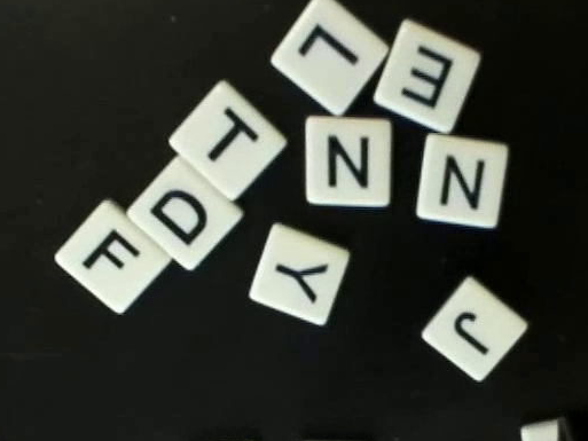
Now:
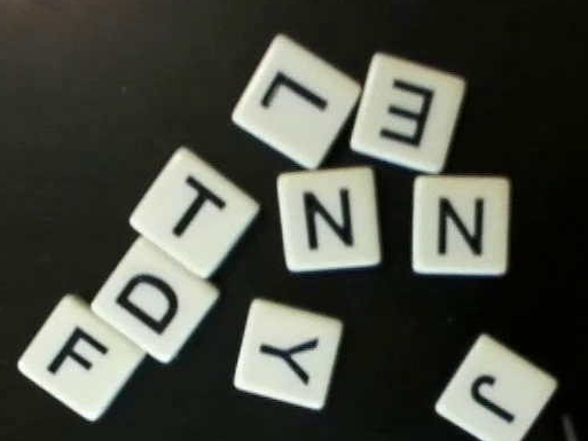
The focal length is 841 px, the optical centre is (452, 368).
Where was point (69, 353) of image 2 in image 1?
[103, 252]
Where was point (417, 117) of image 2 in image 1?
[436, 81]
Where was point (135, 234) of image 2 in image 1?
[173, 153]
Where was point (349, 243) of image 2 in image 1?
[363, 184]
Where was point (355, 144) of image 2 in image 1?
[378, 99]
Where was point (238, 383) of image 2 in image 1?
[253, 295]
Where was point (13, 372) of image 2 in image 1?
[50, 263]
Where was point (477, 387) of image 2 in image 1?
[459, 321]
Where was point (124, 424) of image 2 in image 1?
[146, 319]
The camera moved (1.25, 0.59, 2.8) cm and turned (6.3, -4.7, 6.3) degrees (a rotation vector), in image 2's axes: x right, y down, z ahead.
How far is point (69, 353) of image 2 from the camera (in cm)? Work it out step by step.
In image 1: (103, 252)
Lens distortion: small
Corrected for the turn = (103, 252) rotated by (-6.3, 4.7, -6.3) degrees = (178, 381)
Disparity in x = 178 − 69 = 109 px
Pixels from centre = 178 − 452 = -274 px
Depth = (focal length × move right − pixels from centre × move ahead) ÷ disparity = (841 × 1.25 − (-274) × 2.8) ÷ 109 = (1051.25 − (-767.2)) ÷ 109 = 1818.45 ÷ 109 = 16.7 cm
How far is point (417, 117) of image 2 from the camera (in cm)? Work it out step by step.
In image 1: (436, 81)
Lens distortion: small
Corrected for the turn = (436, 81) rotated by (-6.3, 4.7, -6.3) degrees = (479, 180)
Disparity in y = 180 − 117 = 63 px
Pixels from centre = 180 − 368 = -188 px
Depth = (focal length × move down − pixels from centre × move ahead) ÷ disparity = (841 × 0.59 − (-188) × 2.8) ÷ 63 = (496.19 − (-526.4)) ÷ 63 = 1022.59 ÷ 63 = 16.2 cm
